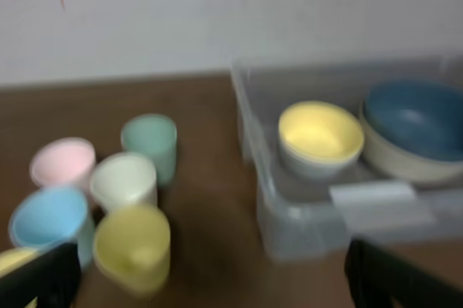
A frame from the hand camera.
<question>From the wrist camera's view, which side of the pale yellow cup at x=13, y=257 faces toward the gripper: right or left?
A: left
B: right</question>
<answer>B</answer>
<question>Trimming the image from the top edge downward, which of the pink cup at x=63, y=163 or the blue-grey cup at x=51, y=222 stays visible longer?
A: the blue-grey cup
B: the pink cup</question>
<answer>A</answer>
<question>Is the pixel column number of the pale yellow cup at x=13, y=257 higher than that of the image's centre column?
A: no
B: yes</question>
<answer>A</answer>
